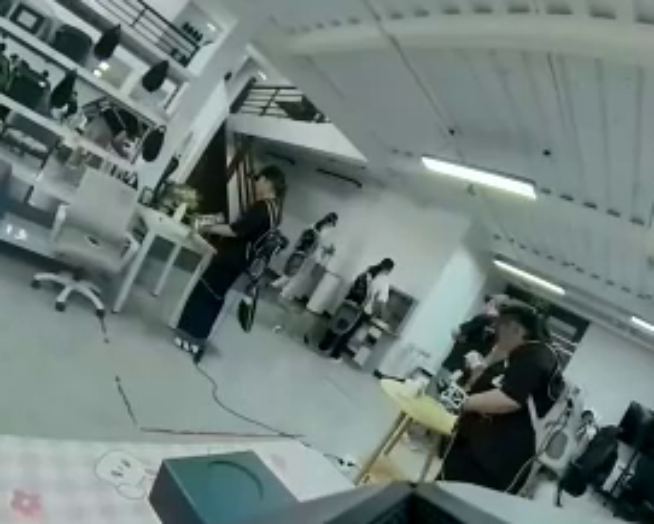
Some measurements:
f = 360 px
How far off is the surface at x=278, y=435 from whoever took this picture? The depth is 2.18 meters.
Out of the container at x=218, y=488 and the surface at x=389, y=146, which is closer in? The container at x=218, y=488 is closer.
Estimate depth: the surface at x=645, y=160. Close to 1.88 meters.
